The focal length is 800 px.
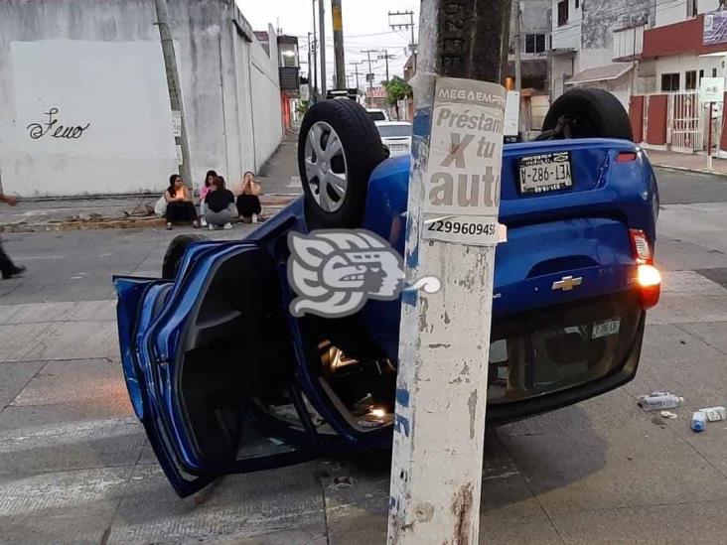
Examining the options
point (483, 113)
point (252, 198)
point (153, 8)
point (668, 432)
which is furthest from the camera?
point (153, 8)

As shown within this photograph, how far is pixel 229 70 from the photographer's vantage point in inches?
726

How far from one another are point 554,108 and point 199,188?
14986mm

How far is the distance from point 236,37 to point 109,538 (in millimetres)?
17566

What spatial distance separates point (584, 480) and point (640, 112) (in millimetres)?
32937

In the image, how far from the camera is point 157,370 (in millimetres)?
3504

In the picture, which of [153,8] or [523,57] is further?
[523,57]

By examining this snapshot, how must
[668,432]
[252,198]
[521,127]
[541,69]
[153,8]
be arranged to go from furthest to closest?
[541,69] → [521,127] → [153,8] → [252,198] → [668,432]

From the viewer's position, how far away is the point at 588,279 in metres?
3.39

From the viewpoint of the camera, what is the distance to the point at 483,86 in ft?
7.49

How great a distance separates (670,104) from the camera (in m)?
31.0

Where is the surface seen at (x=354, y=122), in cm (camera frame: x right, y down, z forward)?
(-4, -62, 331)

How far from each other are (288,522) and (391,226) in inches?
57.6

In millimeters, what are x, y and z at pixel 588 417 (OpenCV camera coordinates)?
(1343, 865, 4777)

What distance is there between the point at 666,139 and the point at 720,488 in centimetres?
3024

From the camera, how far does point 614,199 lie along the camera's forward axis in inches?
133

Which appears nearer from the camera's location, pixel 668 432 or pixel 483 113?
pixel 483 113

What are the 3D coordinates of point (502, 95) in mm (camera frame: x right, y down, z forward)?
(403, -515, 2330)

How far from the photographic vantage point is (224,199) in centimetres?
1352

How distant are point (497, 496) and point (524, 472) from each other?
32cm

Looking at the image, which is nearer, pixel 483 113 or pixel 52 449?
pixel 483 113

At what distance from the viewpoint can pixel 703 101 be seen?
23.1m

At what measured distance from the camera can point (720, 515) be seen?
3.54 metres
